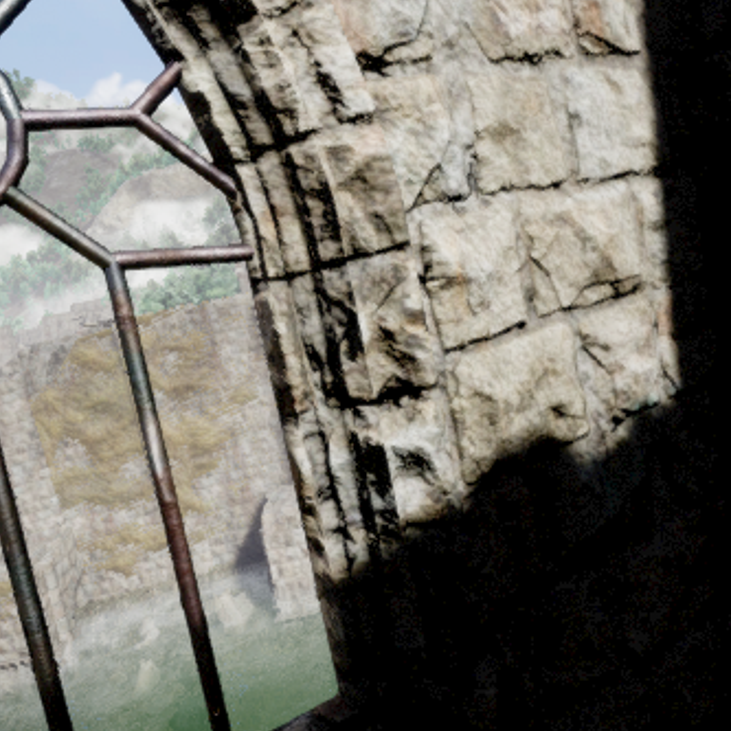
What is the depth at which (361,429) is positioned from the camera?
1.90m

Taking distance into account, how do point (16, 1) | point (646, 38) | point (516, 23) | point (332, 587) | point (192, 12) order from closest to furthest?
point (16, 1)
point (192, 12)
point (332, 587)
point (516, 23)
point (646, 38)

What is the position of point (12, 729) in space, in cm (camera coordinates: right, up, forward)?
(-1012, -1049, 2044)

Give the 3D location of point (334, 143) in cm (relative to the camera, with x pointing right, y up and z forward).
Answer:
(-8, 58, 182)

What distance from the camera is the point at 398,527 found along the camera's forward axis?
1.90 meters

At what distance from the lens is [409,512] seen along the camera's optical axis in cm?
193

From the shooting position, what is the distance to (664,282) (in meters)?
2.57

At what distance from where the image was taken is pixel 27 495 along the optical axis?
82.3 feet

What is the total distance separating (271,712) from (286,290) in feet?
62.0

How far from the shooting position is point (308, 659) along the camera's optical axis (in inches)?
783

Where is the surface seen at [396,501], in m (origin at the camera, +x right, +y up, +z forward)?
(0.09, -0.37, 1.89)

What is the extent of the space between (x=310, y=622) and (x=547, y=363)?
21.0 meters

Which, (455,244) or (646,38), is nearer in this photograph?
(455,244)

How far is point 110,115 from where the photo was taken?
1748 millimetres

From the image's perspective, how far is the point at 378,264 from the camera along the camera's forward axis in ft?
6.13

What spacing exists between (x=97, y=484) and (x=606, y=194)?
2557 centimetres

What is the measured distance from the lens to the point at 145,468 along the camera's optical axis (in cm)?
2542

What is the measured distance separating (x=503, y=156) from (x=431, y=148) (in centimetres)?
28

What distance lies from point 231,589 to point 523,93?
2427 centimetres

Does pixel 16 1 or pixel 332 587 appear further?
pixel 332 587

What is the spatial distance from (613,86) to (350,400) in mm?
1513

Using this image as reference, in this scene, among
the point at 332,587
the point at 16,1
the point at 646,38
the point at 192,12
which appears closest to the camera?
the point at 16,1

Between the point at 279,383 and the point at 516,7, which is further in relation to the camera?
the point at 516,7
